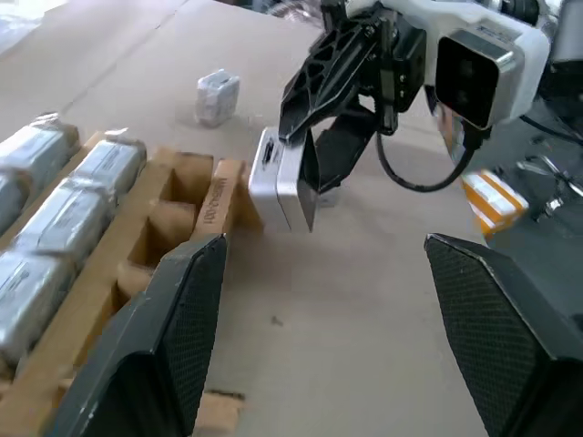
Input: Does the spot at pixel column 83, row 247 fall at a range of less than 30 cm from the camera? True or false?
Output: True
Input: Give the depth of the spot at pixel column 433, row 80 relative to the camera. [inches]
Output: 7.4 in
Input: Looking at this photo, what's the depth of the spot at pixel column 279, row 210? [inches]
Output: 6.3 in
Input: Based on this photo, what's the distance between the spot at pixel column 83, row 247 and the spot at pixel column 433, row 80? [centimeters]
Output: 19.7 cm
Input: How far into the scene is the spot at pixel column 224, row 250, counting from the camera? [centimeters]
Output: 10.5 cm
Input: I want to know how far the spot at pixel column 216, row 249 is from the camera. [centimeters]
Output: 9.5 cm
